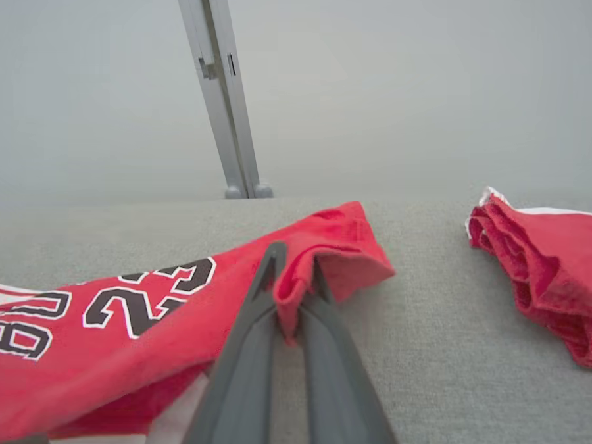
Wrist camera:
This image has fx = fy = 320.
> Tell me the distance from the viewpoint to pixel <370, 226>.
About 13.6 in.
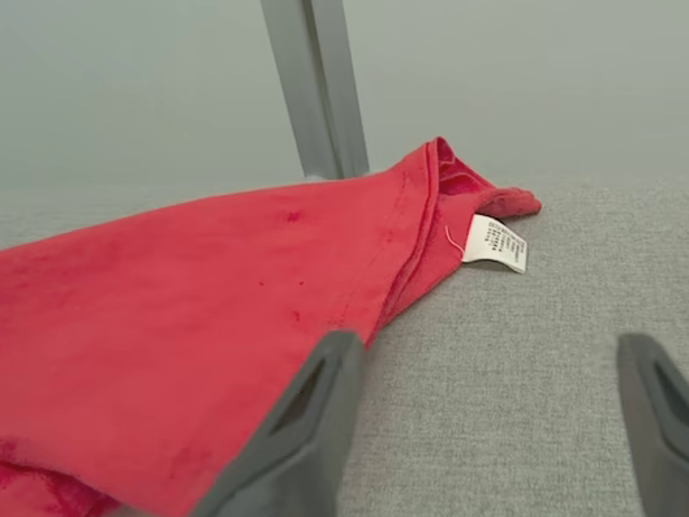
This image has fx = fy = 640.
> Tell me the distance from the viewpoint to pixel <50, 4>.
About 28.5 in.
